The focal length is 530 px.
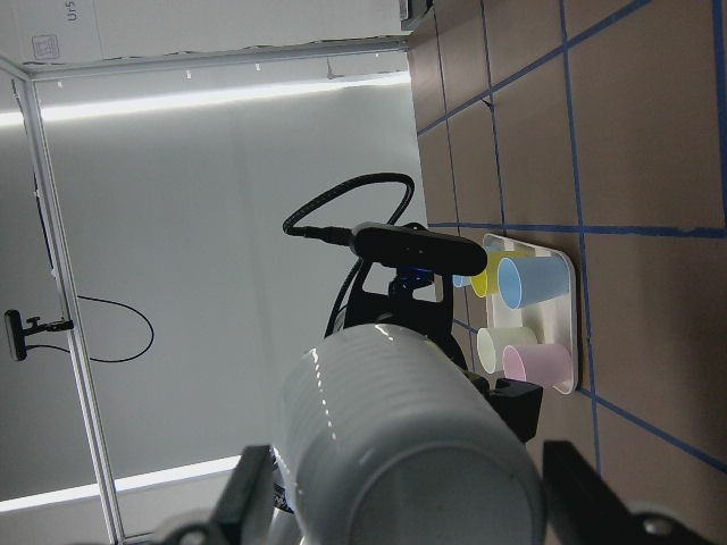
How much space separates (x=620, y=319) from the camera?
658 millimetres

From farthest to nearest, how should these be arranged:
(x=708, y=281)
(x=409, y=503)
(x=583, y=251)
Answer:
(x=583, y=251)
(x=708, y=281)
(x=409, y=503)

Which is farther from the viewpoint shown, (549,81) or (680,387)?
(549,81)

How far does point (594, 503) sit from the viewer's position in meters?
0.111

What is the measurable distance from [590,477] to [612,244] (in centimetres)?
59.3

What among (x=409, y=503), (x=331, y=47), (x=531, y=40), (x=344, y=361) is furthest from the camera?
(x=331, y=47)

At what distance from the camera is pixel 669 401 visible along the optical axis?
1.942 feet

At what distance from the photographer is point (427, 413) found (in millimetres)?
120

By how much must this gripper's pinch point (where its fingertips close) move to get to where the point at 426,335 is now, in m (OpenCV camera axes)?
(0.024, -0.021, 0.149)

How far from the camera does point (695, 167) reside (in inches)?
19.99

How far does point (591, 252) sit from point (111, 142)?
1.708 metres

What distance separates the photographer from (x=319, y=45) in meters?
1.351

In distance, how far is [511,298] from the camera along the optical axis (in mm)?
780

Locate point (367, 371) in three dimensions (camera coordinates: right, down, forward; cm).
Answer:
(0.0, 2.7, 14.3)

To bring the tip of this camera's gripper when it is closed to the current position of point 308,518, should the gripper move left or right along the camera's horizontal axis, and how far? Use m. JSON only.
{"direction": "left", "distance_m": 0.025}

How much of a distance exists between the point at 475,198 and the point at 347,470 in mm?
994

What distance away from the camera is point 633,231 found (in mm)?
611

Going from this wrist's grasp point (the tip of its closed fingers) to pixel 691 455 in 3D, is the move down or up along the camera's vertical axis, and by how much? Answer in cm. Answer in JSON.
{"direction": "down", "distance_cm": 14.1}

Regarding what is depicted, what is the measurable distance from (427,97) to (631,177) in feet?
2.434

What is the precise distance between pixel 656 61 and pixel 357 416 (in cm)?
56.7

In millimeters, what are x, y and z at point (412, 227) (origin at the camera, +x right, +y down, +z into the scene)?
(30, -29, 337)

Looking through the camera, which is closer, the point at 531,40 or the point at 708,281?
the point at 708,281

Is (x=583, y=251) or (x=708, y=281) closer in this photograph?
(x=708, y=281)

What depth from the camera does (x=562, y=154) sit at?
0.730m

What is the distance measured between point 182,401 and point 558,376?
1624 millimetres

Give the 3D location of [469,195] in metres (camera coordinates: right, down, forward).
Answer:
(0.214, -0.158, 1.088)

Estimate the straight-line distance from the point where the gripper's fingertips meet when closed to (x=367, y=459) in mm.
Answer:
51
